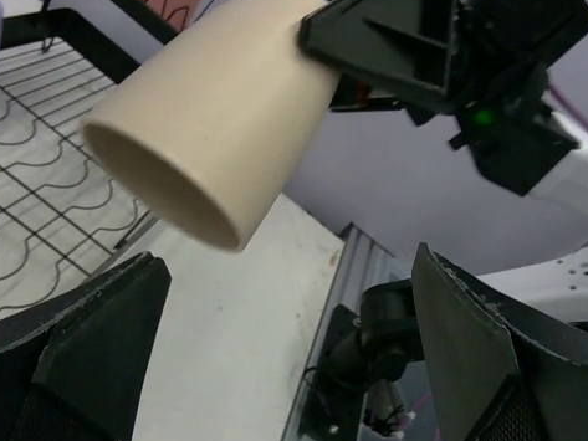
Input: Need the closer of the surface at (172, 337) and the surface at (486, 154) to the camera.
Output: Comparing how far the surface at (172, 337) and the surface at (486, 154) are from the camera, the nearer is the surface at (486, 154).
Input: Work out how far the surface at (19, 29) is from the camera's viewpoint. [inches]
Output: In camera coordinates, the surface at (19, 29) has a depth of 23.4 in.
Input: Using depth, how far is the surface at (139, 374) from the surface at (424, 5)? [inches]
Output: The estimated distance from the surface at (424, 5) to the surface at (139, 374) is 8.0 in.
